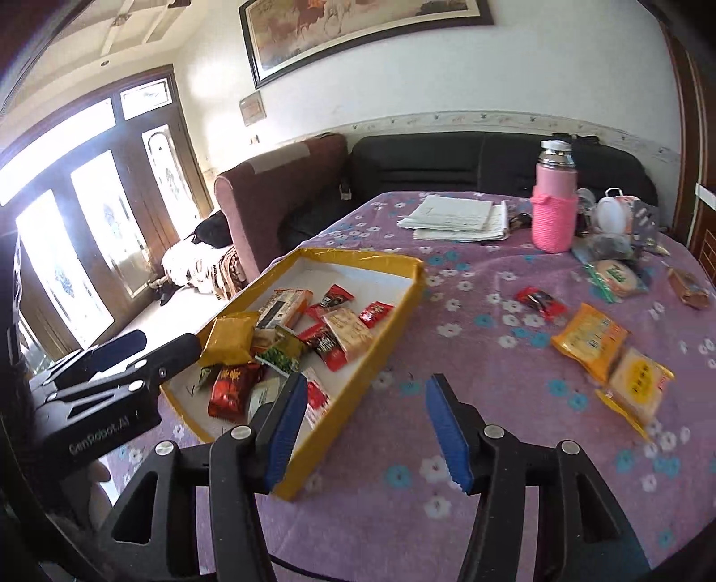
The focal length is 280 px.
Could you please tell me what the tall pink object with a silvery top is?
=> It is a flask or drinks bottle.
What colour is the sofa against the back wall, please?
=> Black
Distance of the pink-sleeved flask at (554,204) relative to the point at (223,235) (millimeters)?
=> The distance is about 1935 mm.
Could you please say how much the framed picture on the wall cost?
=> Sorry, the photo can't show that.
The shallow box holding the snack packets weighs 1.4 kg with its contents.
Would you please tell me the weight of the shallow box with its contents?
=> The box with its contents weighs 1.4 kg.
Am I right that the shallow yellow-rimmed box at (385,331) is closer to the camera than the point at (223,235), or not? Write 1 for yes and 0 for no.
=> 1
